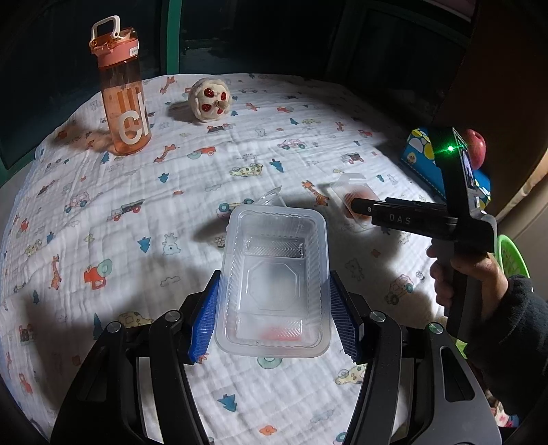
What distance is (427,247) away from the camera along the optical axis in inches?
10.30

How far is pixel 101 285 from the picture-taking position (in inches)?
6.23

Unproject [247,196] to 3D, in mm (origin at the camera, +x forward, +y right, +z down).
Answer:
(263, -36, -31)

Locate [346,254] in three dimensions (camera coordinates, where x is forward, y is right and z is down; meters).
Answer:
(0.235, 0.083, 0.038)

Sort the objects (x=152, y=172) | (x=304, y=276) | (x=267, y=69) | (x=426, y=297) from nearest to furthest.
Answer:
(x=304, y=276)
(x=426, y=297)
(x=152, y=172)
(x=267, y=69)

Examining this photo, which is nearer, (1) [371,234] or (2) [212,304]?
(2) [212,304]

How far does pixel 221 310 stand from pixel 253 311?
0.02 metres

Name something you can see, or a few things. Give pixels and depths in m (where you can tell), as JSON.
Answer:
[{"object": "green basket", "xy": [512, 257]}, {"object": "orange water bottle", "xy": [123, 96]}, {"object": "red apple", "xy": [476, 147]}, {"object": "empty clear plastic tray", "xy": [274, 281]}, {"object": "cream plush toy", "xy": [209, 99], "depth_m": 0.317}]

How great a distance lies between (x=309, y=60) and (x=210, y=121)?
509 mm

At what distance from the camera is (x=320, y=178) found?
30.9 centimetres

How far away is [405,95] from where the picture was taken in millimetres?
530

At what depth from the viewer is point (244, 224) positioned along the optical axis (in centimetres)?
13.7

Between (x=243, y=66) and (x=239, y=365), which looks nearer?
(x=239, y=365)

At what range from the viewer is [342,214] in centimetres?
27.2

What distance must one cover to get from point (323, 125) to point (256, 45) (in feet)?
1.15

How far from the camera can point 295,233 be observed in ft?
0.46

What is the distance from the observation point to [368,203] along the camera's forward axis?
223 mm

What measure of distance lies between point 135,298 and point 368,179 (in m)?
0.37
